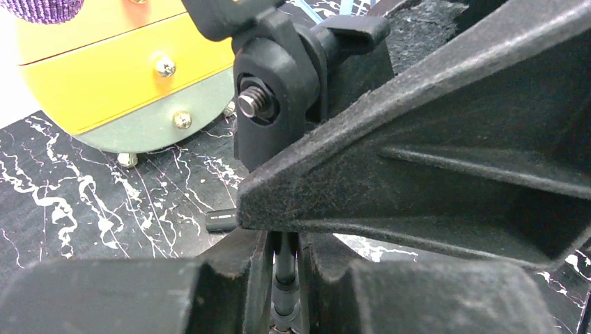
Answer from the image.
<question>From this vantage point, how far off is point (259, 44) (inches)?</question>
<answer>Approx. 2.6 in</answer>
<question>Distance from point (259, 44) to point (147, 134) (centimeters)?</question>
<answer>Approx. 33.6 cm</answer>
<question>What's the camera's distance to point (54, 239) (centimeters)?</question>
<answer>Approx. 33.6 cm</answer>
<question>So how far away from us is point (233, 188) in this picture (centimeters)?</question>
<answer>Approx. 38.2 cm</answer>
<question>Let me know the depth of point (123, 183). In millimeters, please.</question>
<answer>Approx. 383 mm</answer>
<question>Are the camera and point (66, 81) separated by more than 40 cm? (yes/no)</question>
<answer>No</answer>
